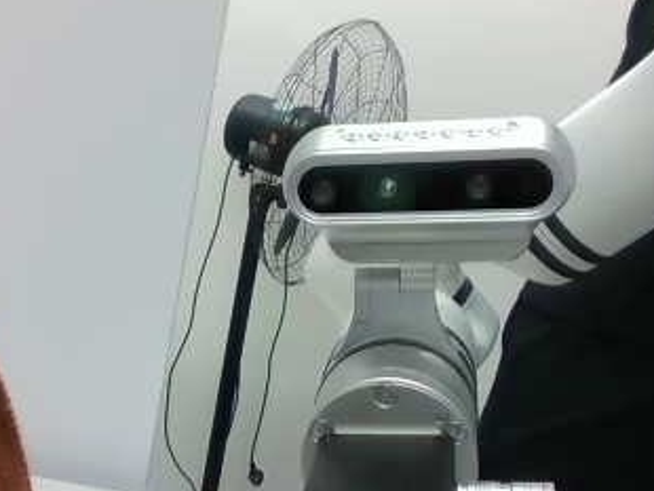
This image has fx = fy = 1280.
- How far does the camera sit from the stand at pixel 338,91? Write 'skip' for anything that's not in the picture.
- about 2.55 m
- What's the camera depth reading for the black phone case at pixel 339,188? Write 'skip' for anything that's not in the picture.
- skip
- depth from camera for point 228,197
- about 2.80 m
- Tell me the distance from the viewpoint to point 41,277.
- about 0.79 m
